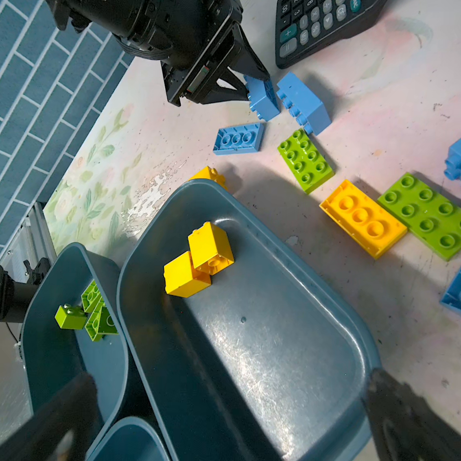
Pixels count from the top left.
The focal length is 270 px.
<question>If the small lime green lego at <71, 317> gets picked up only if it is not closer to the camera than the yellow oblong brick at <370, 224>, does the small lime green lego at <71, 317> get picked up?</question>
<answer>yes</answer>
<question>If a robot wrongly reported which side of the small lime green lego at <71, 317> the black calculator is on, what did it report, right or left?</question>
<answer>left</answer>
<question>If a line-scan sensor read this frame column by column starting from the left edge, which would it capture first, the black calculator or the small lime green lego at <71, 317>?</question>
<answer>the small lime green lego</answer>
